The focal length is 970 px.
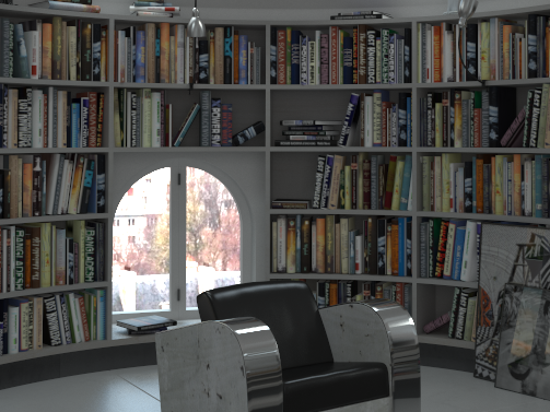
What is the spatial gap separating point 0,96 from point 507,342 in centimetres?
303

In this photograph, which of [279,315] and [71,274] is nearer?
[279,315]

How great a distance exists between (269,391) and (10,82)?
2.60m

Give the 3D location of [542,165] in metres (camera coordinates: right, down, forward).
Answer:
(1.45, -0.21, 5.16)

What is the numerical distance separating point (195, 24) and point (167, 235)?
27.0 m

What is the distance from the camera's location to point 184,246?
250 inches

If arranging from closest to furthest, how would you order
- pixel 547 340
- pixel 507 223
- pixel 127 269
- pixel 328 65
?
pixel 547 340, pixel 507 223, pixel 328 65, pixel 127 269

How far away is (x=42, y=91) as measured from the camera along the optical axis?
5.53m

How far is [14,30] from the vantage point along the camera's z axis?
17.6 ft

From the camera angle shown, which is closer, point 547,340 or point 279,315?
point 279,315

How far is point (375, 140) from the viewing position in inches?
230

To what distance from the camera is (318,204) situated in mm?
5943

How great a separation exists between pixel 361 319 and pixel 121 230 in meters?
28.0

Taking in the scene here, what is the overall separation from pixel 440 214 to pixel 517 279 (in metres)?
0.64

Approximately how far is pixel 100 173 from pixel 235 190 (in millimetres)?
1017

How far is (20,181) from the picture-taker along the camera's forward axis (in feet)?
17.9

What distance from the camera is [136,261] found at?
104 feet

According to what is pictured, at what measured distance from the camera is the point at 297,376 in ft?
12.3

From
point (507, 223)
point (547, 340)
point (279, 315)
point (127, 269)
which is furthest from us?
point (127, 269)

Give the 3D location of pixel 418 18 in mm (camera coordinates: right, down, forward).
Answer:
(843, -1107, 5607)

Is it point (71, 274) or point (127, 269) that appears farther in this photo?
point (127, 269)

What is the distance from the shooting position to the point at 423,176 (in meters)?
5.71

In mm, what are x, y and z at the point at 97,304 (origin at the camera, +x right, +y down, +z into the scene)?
(-1012, 558, 5781)
